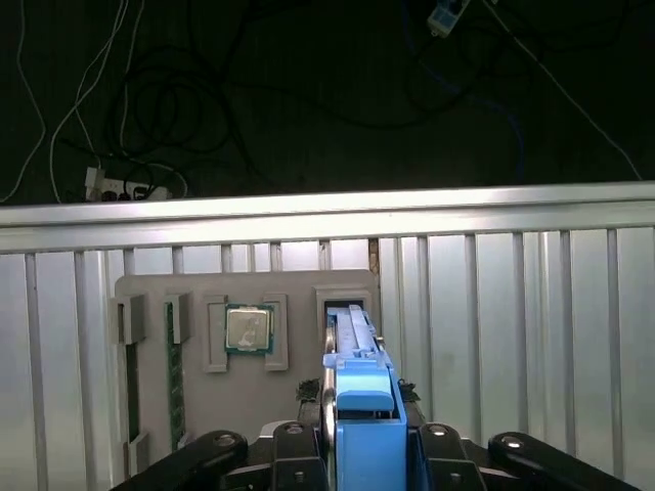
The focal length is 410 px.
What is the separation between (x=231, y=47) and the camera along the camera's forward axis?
1128mm

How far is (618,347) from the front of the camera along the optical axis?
33.4 centimetres

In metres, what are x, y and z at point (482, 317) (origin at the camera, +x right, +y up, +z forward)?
(0.128, -0.055, 0.331)

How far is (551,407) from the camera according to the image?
13.14 inches

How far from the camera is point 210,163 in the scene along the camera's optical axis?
45.00 inches

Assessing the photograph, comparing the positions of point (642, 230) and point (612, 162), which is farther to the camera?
point (612, 162)

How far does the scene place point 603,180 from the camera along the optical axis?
116.4 centimetres

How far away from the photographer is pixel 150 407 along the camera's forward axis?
31.8 cm

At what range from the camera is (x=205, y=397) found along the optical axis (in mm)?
320

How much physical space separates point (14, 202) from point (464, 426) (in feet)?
4.392

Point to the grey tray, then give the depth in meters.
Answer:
(308, 292), 0.320 meters

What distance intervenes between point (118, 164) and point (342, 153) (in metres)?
0.640

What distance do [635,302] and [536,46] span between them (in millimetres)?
1083

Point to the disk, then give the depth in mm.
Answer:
[357,380], 124 mm

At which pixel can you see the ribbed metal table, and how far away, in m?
(512, 339), 0.332 m

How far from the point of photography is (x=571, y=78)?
1.153 m

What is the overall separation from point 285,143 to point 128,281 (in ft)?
2.909

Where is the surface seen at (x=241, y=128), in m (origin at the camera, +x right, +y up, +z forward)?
(-0.243, 0.344, 1.139)

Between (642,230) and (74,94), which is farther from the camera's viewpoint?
(74,94)

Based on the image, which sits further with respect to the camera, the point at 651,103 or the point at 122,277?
the point at 651,103
